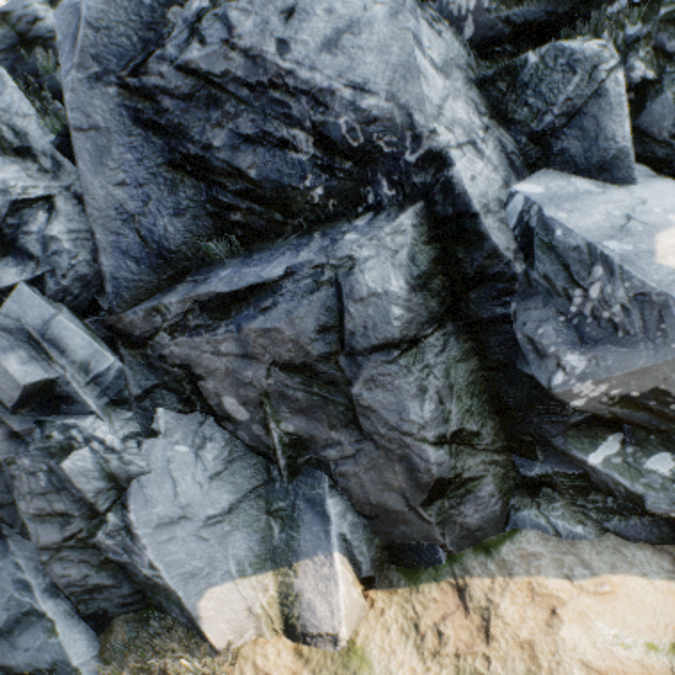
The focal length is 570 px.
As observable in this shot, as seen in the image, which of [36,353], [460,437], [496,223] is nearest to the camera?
[496,223]

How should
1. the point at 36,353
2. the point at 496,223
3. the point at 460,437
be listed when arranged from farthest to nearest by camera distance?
the point at 36,353 > the point at 460,437 > the point at 496,223

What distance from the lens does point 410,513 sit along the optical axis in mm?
7633

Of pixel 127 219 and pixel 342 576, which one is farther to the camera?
pixel 127 219

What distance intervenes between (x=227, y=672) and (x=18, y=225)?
21.0 feet

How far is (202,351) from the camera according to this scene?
7.87 metres

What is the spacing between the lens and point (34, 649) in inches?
329

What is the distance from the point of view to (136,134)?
8173 mm

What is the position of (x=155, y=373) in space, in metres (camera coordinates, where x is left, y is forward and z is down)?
(2.45, 8.38, 0.57)

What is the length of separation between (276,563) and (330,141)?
219 inches

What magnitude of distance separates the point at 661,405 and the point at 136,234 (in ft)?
23.6

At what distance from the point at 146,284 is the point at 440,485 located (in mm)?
4800

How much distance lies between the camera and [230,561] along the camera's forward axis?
7.90 meters

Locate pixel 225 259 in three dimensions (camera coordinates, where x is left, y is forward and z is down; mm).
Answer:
(1398, 7993, -959)

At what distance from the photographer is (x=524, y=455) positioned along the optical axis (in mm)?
7804

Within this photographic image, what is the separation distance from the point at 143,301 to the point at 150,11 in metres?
3.56

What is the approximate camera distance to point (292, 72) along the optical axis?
7.09 m

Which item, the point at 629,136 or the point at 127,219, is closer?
the point at 629,136

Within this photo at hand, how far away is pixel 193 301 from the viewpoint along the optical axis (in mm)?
7637

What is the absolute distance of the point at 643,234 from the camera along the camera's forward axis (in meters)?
6.28

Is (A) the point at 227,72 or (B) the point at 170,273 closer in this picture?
(A) the point at 227,72

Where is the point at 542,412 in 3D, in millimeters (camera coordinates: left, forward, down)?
(-2827, 7421, 1042)

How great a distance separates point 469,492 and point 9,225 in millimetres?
6976
